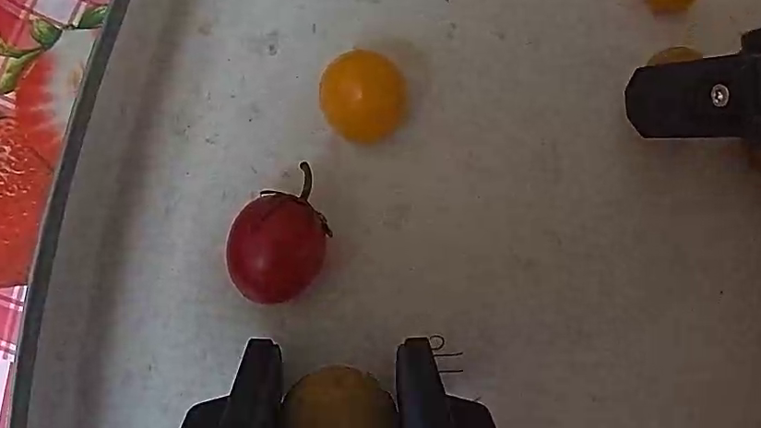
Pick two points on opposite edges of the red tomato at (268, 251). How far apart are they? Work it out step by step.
Physical span ≈ 2.4 cm
Edges: (231, 279), (319, 214)
Span in the image = √((319 - 231)² + (279 - 214)²) = 109 px
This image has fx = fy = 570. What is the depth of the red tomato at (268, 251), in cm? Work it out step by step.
Depth = focal length × physical span / span in the image = 570 × 2.4 / 109 = 12.6 cm
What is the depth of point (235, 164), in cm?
14.3
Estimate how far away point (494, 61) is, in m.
0.15
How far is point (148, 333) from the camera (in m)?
0.13
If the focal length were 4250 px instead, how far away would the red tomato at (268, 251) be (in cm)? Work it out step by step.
Depth = focal length × physical span / span in the image = 4250 × 2.4 / 109 = 93.6 cm
